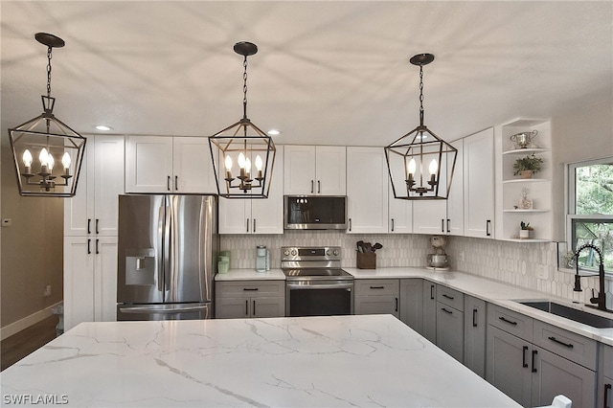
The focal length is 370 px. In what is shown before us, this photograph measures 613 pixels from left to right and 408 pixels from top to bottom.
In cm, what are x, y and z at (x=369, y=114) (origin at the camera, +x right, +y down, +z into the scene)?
(50, -71, 290)

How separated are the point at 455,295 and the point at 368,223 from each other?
1.27 meters

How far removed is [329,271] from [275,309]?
0.79 m

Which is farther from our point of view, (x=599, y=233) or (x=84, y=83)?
(x=599, y=233)

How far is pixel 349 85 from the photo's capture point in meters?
2.26

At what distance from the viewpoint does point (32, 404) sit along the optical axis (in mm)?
1188

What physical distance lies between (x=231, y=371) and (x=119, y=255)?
2486 mm

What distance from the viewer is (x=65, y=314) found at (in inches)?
140

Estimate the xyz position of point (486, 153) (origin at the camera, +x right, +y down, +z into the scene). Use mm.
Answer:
(1638, -459, 3340)

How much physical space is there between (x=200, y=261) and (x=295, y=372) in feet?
7.55

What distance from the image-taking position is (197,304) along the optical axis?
350cm

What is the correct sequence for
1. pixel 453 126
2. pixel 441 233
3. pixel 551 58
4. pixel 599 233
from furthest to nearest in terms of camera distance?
pixel 441 233, pixel 453 126, pixel 599 233, pixel 551 58

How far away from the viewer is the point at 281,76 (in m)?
2.10

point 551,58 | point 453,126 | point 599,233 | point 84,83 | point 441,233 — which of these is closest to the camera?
point 551,58

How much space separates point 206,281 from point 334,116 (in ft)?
6.41

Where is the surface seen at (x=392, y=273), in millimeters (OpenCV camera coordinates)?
(941, 762, 4020)

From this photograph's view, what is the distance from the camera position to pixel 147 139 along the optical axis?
375 cm

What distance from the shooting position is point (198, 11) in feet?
4.74

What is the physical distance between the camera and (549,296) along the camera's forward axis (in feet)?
9.33

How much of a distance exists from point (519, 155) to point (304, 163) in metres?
2.10

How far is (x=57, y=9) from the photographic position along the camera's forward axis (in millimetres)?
1424

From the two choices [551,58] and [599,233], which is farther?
[599,233]
